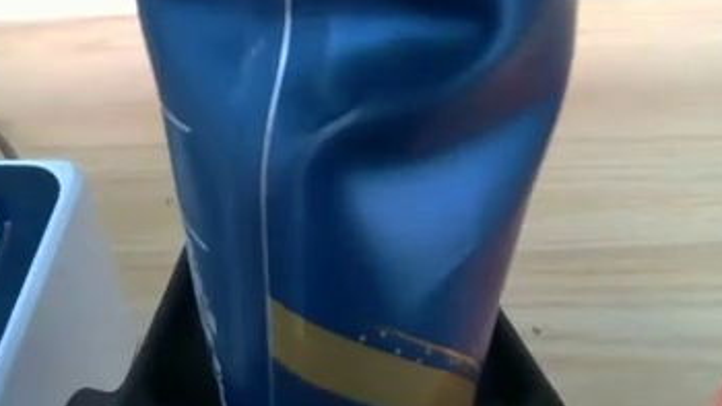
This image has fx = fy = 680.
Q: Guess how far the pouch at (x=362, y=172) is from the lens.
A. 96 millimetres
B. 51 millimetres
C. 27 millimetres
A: B. 51 millimetres
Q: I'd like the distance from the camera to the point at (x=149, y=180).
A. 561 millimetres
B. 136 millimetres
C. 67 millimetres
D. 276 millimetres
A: D. 276 millimetres
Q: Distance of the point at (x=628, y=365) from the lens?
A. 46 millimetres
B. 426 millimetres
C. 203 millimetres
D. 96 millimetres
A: C. 203 millimetres
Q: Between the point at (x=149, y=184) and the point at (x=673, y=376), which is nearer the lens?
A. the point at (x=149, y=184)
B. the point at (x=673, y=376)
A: B. the point at (x=673, y=376)
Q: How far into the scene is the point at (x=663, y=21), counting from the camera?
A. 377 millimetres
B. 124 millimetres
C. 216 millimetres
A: A. 377 millimetres
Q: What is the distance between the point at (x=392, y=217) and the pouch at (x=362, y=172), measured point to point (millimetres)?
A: 5 millimetres
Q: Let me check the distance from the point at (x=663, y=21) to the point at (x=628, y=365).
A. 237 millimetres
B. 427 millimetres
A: A. 237 millimetres
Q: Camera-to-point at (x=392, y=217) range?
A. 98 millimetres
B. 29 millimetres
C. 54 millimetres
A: C. 54 millimetres
